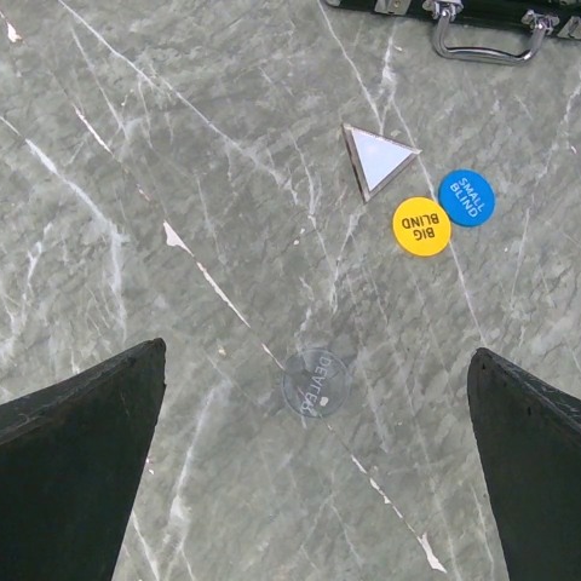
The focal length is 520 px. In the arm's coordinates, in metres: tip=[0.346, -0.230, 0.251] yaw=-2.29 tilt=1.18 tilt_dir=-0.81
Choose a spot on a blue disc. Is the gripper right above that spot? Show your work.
Blue disc: at (464, 193)
Going straight down, the gripper lands at: (254, 406)
Offset right in the image ≈ 0.164 m
Offset up in the image ≈ 0.180 m
Image right, in the arm's axes = (cos(yaw), sin(yaw)) = (cos(-2.29), sin(-2.29)) = (-0.659, -0.752)
Image up, in the arm's axes = (-sin(yaw), cos(yaw)) = (0.752, -0.659)
Move = offset right × image right + offset up × image up = 0.164 × (-0.659, -0.752) + 0.180 × (0.752, -0.659) = (0.027, -0.242) m
Goal = tip + move = (0.346, -0.230) + (0.027, -0.242) = (0.373, -0.472) m
Distance to move = √(0.027² + (-0.242)²) = 0.244 m
Lined up (within 0.02 m)? 0.244 ≥ 0.02, so no
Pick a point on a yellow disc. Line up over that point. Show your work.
Yellow disc: at (421, 224)
Going straight down, the gripper lands at: (254, 406)
Offset right in the image ≈ 0.125 m
Offset up in the image ≈ 0.148 m
Image right, in the arm's axes = (cos(yaw), sin(yaw)) = (cos(-2.29), sin(-2.29)) = (-0.659, -0.752)
Image up, in the arm's axes = (-sin(yaw), cos(yaw)) = (0.752, -0.659)
Move = offset right × image right + offset up × image up = 0.125 × (-0.659, -0.752) + 0.148 × (0.752, -0.659) = (0.029, -0.192) m
Goal = tip + move = (0.346, -0.230) + (0.029, -0.192) = (0.375, -0.422) m
Distance to move = √(0.029² + (-0.192)²) = 0.194 m
Lined up already (within 0.02 m)? 0.194 ≥ 0.02, so no
